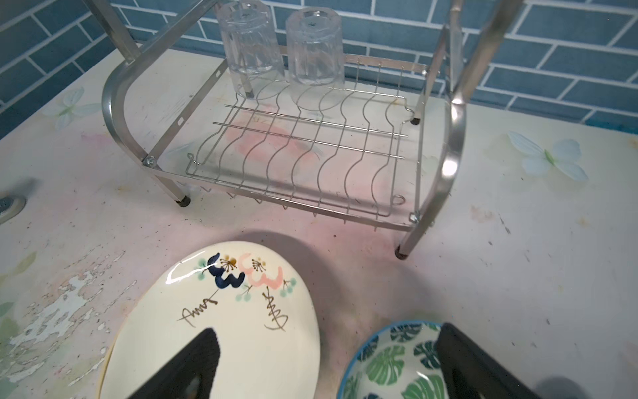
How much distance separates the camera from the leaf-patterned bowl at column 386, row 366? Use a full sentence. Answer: The depth of the leaf-patterned bowl at column 386, row 366 is 18.4 centimetres.
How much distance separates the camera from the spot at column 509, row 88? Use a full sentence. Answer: The depth of the spot at column 509, row 88 is 40.2 centimetres.
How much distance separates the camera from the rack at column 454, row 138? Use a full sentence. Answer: The depth of the rack at column 454, row 138 is 17.1 centimetres.
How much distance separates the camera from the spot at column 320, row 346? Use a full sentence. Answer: The depth of the spot at column 320, row 346 is 23.8 centimetres.
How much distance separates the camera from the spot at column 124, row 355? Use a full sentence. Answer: The depth of the spot at column 124, row 355 is 21.1 centimetres.
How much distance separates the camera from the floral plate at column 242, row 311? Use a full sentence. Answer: The depth of the floral plate at column 242, row 311 is 23.1 centimetres.
